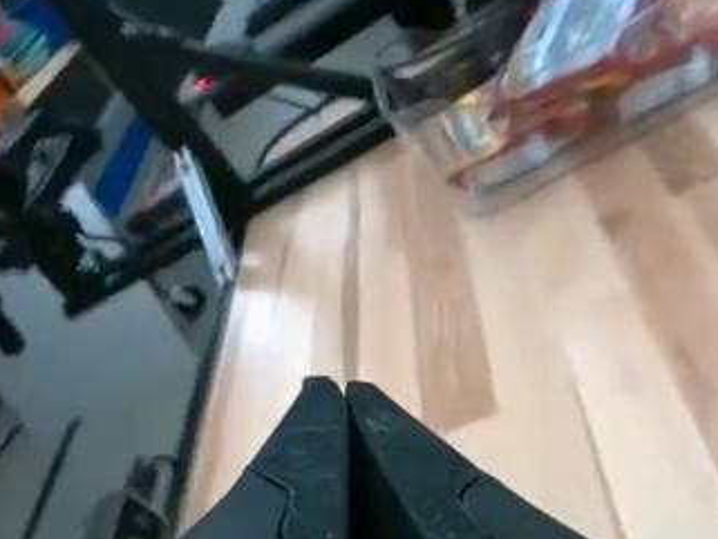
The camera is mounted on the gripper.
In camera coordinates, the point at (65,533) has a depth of 209 cm.
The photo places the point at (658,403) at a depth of 36 cm.
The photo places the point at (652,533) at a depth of 31 cm.
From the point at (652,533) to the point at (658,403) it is 7 cm.
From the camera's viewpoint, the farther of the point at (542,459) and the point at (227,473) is the point at (227,473).
